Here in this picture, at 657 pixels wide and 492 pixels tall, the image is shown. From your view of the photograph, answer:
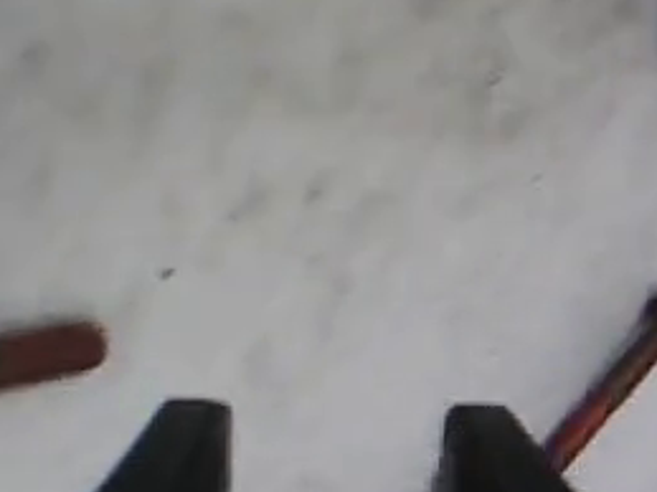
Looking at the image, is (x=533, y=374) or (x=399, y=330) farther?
(x=533, y=374)

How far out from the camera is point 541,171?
38.8 cm

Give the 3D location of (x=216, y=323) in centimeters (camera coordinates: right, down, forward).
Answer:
(-2.6, 1.8, 29.4)

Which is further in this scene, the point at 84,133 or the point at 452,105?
the point at 452,105

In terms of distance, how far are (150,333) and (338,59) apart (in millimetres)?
81

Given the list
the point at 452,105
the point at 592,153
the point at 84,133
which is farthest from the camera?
the point at 592,153

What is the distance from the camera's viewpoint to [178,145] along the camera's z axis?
0.270m

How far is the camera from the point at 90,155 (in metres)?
0.252

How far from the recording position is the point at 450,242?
1.179 ft

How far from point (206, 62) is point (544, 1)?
0.135 m

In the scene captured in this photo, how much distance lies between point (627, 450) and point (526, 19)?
196 millimetres

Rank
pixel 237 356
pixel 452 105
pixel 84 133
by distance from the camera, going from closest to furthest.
pixel 84 133 < pixel 237 356 < pixel 452 105

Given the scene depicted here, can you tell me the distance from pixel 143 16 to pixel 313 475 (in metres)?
0.140

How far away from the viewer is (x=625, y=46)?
1.339ft

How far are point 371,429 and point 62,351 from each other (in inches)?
4.75

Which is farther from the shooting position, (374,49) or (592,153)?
(592,153)

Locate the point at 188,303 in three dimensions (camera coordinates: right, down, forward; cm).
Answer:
(-3.2, 1.3, 28.5)

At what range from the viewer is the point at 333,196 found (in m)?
0.315

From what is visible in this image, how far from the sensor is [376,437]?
1.165 feet

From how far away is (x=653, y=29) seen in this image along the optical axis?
1.378 feet

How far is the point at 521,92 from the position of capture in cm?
36.8

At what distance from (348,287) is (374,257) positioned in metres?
0.012

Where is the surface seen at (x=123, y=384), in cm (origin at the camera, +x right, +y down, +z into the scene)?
(-4.5, 3.0, 27.5)
